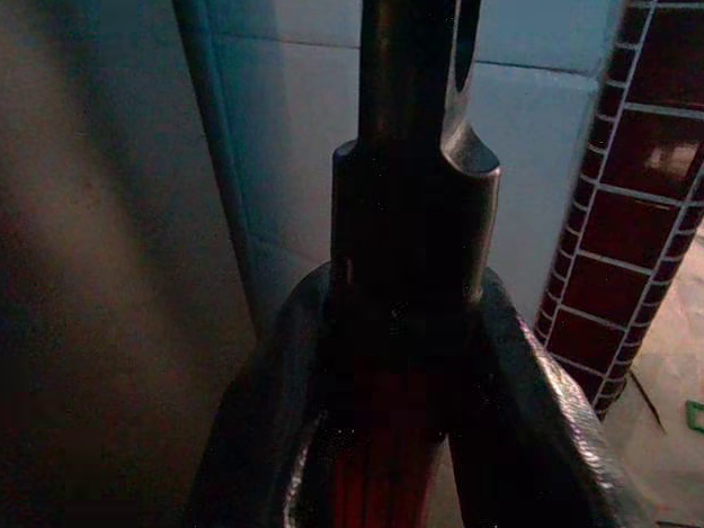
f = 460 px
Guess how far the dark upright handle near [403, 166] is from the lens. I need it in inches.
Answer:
about 2.3 inches
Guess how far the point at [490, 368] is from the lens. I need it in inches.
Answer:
about 2.5 inches
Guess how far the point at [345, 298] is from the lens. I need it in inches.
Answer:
about 2.7 inches
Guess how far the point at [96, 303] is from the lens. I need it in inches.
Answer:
about 13.6 inches
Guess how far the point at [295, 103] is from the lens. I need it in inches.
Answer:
about 16.7 inches
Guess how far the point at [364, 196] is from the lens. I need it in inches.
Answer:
about 2.5 inches
